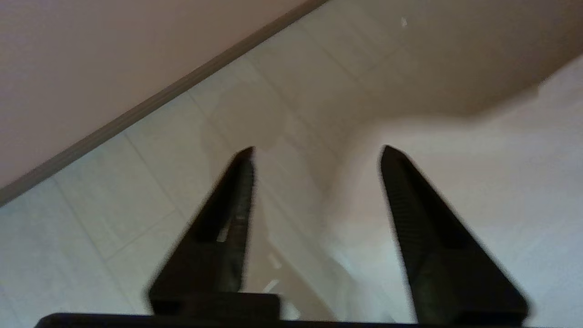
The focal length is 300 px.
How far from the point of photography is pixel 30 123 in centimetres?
59.0

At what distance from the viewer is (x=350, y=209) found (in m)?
0.73

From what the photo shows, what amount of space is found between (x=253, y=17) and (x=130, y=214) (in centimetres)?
59.1

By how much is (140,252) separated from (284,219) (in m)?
0.36

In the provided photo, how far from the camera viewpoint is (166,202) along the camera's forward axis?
74.4cm

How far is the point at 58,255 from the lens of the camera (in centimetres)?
71.8

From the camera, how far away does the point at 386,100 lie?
0.82 metres

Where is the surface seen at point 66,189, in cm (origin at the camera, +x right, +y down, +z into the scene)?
(-58.5, 5.2, 75.4)

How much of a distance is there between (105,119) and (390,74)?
2.481ft

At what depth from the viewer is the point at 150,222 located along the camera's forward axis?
28.83 inches

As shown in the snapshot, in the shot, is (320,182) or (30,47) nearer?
(30,47)

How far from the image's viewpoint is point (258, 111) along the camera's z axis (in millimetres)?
795

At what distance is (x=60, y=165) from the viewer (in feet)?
2.43

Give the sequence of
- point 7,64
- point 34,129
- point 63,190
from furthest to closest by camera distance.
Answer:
point 63,190, point 34,129, point 7,64

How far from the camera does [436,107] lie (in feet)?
2.70

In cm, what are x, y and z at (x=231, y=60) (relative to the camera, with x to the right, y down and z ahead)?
(-17.8, -30.6, 83.8)

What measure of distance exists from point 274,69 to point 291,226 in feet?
1.42

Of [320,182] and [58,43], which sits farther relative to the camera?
[320,182]

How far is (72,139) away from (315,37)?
68.9 cm

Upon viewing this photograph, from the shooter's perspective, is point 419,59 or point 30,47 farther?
point 419,59

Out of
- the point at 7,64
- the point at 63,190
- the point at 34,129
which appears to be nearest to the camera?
the point at 7,64

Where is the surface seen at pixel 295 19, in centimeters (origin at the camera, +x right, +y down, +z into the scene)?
(0.2, -44.1, 87.6)

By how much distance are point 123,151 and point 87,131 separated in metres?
0.10
